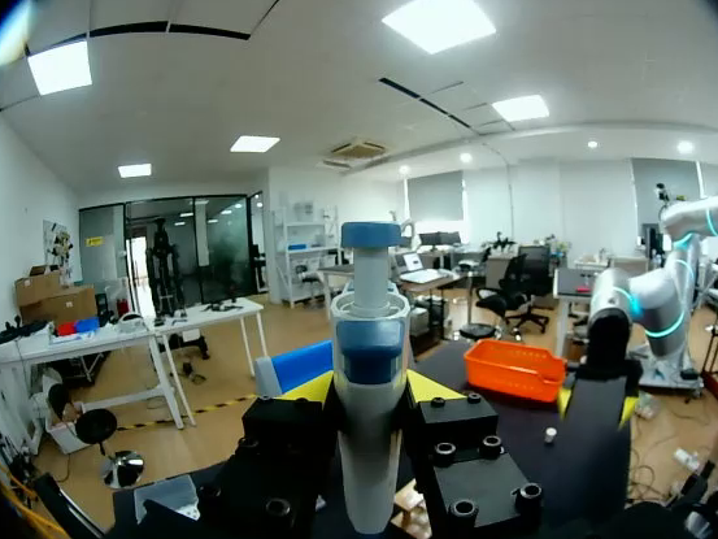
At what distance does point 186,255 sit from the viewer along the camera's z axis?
4.892m

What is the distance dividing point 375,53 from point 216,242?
494.4cm

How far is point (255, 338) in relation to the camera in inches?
126.13

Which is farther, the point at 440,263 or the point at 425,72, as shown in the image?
the point at 440,263

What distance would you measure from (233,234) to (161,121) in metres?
3.610

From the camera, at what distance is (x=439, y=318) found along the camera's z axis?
117.38 inches

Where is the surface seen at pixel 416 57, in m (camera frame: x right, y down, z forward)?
(0.445, -1.719, 1.718)

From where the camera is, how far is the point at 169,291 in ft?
8.221

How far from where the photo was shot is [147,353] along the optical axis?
257.1cm

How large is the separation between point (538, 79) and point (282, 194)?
14.640 feet

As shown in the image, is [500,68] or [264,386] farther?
[500,68]

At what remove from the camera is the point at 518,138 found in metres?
3.181

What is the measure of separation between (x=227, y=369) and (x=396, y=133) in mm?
3655

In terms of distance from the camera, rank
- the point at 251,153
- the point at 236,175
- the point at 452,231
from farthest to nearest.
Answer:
the point at 452,231 > the point at 236,175 > the point at 251,153

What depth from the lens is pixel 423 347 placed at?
105.52 inches

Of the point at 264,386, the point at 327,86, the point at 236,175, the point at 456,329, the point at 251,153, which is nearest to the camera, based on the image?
the point at 264,386

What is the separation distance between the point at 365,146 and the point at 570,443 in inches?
170.86

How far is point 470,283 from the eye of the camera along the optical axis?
2726 millimetres

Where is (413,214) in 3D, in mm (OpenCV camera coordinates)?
(1324, -1329, 6552)

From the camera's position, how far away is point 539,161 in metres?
4.122

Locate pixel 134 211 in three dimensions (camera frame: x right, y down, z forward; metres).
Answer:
(-4.542, -1.177, 4.106)

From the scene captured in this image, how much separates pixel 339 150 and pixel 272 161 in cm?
126.0

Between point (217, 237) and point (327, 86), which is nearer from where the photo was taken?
point (327, 86)
